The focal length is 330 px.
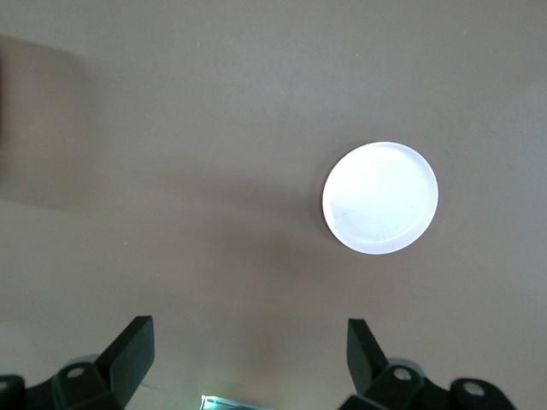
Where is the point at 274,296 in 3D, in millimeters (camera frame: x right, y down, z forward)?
(-2, 163, 595)

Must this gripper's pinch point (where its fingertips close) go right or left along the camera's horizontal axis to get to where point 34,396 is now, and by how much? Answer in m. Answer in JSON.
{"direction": "left", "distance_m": 0.064}

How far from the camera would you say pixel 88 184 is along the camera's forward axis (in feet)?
1.813

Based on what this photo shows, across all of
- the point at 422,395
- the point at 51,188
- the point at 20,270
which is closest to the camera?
the point at 422,395

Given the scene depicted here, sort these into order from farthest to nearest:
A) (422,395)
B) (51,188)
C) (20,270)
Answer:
(20,270) → (51,188) → (422,395)

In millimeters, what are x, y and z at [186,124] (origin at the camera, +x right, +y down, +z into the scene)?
(-142, -131, 527)

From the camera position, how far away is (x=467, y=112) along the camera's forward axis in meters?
0.514

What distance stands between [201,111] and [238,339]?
41.3 cm

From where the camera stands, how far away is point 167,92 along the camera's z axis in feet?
1.691

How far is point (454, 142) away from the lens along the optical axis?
0.525 meters

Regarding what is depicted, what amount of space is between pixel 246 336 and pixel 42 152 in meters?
0.474

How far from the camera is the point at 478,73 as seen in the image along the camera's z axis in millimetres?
501

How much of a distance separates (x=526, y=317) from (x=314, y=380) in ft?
1.338

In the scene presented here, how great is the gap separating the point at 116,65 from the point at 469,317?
2.422 ft

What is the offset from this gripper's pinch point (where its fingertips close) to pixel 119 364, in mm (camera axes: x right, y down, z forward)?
(-44, -4, -48)

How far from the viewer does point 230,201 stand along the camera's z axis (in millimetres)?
555

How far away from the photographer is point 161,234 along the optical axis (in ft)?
1.873

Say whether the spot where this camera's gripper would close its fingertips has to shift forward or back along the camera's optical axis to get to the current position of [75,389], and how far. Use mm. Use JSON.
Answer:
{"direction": "back", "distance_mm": 65}

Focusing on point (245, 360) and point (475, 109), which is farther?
point (245, 360)

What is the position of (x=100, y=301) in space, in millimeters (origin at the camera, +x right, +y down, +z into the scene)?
(-322, 174, 603)

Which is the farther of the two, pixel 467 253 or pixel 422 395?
pixel 467 253

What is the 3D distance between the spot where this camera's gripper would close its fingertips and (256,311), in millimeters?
458

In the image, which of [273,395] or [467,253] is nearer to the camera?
[467,253]

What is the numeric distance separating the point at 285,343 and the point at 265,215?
252 mm

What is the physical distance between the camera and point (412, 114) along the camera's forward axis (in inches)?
20.34

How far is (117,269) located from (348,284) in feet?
1.352

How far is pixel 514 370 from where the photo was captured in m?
0.622
